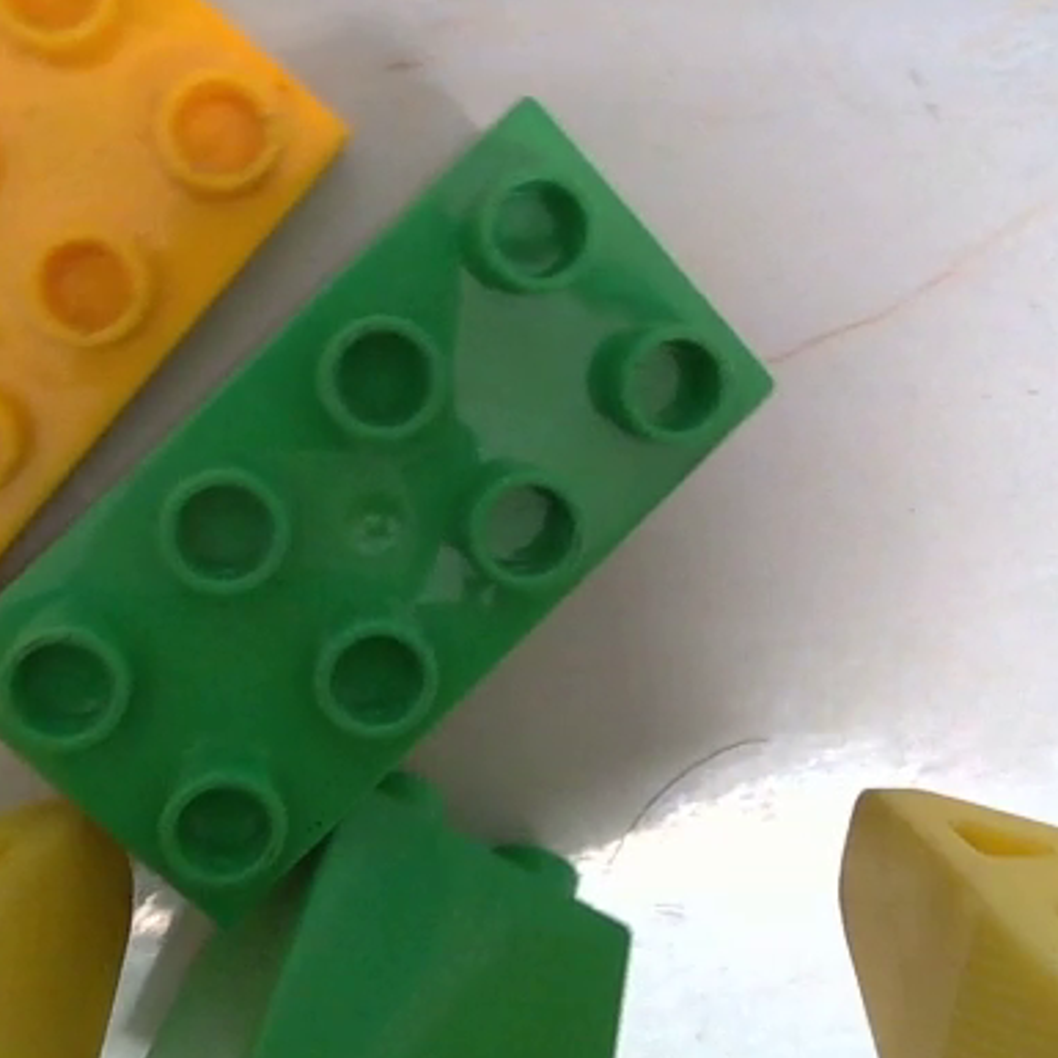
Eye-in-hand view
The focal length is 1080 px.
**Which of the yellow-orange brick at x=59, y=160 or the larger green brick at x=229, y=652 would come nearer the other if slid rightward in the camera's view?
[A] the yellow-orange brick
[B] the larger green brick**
[A] the yellow-orange brick

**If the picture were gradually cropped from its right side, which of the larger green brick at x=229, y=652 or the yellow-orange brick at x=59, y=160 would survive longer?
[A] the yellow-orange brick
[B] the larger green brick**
[A] the yellow-orange brick

